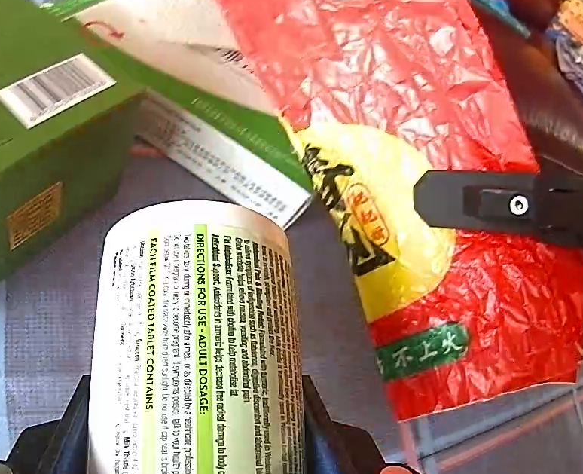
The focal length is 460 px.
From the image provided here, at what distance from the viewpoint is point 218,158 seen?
18.9 centimetres

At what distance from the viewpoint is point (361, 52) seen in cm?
15.1

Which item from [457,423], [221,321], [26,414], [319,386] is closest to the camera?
[221,321]

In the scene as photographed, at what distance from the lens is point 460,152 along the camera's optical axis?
14.5cm

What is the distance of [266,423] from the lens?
0.273 feet

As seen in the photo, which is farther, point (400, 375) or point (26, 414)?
point (400, 375)

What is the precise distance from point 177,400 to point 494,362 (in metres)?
0.116

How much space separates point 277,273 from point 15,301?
0.332 feet

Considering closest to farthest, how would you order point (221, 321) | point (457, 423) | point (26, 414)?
point (221, 321) → point (26, 414) → point (457, 423)

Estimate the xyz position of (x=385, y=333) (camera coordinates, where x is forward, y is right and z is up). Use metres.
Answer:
(0.165, 0.035, -0.034)

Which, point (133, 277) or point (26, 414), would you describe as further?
point (26, 414)

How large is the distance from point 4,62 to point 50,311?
8.8cm

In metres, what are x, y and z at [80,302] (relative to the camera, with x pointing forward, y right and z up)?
(0.153, -0.075, -0.023)

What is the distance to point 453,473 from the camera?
19.1 centimetres

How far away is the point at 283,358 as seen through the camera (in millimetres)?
94

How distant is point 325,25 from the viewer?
153mm

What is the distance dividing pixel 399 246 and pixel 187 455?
0.107m

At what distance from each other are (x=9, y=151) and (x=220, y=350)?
77mm

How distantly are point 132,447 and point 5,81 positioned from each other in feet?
0.364

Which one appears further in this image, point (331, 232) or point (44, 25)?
point (331, 232)

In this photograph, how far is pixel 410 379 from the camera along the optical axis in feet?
0.531

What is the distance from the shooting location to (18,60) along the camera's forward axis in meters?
0.120

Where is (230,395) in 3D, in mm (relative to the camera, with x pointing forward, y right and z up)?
(83, -11, -29)
